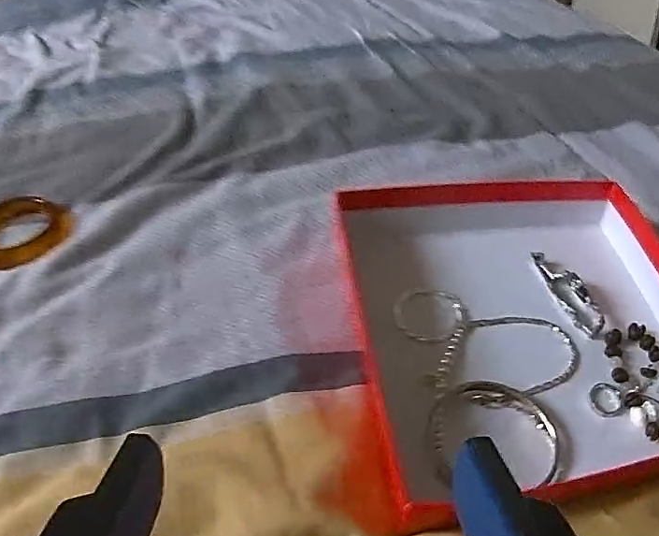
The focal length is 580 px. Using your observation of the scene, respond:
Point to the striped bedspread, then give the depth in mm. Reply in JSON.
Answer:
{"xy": [203, 81], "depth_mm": 578}

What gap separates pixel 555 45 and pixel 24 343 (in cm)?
72.2

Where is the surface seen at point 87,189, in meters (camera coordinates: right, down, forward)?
(-0.189, -0.063, 0.421)

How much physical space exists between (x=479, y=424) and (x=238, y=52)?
528 mm

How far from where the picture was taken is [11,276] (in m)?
0.345

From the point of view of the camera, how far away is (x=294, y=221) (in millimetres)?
396

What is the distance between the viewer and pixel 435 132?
485mm

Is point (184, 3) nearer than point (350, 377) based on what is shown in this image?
No

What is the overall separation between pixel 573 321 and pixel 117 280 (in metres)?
0.286

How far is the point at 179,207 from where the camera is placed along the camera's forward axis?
406 mm

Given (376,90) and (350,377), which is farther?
(376,90)

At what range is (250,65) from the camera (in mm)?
610

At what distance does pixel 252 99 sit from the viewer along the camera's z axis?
0.540 meters

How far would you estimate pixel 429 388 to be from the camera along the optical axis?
29.7cm

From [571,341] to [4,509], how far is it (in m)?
0.322

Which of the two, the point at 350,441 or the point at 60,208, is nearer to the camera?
the point at 350,441

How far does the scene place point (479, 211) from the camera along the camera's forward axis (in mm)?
381

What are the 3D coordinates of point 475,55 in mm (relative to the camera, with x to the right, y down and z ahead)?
(177, -258, 651)

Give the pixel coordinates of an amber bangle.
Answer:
(18, 233)
